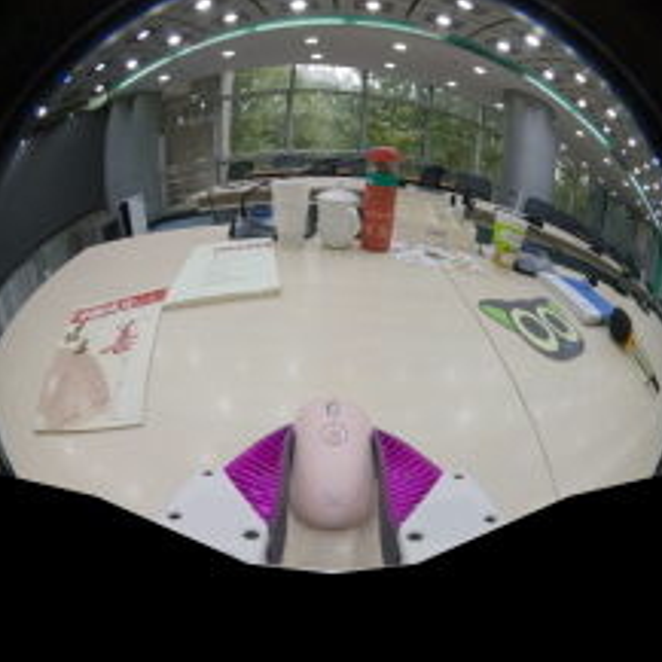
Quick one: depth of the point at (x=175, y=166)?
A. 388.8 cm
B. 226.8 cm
A
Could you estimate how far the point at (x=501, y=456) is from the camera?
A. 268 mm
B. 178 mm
B
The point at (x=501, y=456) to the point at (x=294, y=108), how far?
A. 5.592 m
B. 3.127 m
A
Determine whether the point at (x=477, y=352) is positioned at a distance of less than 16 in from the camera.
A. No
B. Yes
B
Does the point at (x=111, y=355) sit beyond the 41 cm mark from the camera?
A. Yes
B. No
B
